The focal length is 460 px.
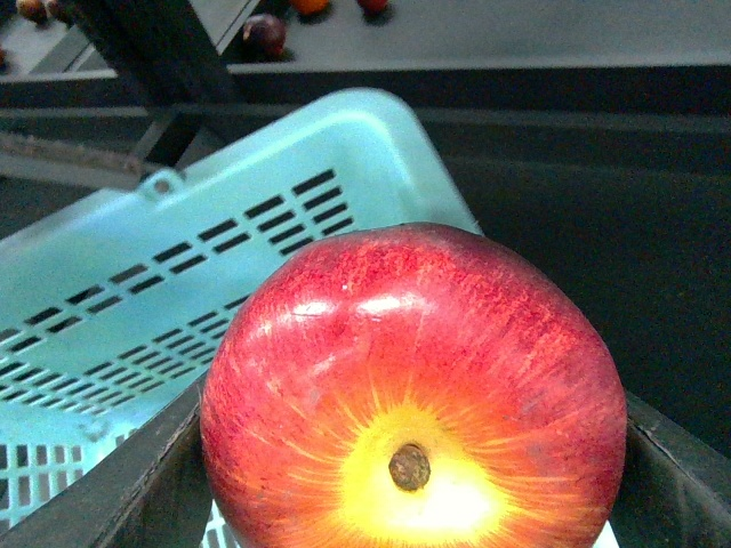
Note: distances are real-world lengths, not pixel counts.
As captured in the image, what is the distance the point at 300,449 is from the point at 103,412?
1.234 feet

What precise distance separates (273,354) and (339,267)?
1.6cm

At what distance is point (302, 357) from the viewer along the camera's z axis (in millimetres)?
63

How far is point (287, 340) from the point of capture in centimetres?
6.4

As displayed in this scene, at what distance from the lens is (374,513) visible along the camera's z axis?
0.066m

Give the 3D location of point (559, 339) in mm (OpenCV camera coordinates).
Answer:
(27, 9, 64)

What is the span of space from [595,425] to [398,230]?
0.041m

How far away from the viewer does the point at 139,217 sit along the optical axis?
226 millimetres

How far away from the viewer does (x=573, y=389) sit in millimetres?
63

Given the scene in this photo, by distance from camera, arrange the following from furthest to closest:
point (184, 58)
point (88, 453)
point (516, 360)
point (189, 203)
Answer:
point (184, 58), point (88, 453), point (189, 203), point (516, 360)

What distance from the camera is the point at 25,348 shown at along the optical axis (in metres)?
0.276

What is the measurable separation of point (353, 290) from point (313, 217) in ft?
0.665

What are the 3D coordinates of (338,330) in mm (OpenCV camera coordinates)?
(-4, 7, 63)

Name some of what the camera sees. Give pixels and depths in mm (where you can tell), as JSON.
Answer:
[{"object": "dark maroon fruit", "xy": [265, 33], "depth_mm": 882}, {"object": "orange fruit", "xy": [308, 6]}, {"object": "dark bar", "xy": [456, 79]}, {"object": "glossy red apple", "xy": [412, 387], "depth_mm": 63}]

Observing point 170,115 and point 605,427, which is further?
point 170,115

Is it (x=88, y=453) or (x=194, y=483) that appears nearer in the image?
(x=194, y=483)

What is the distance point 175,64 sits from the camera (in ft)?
2.400

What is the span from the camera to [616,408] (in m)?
0.067
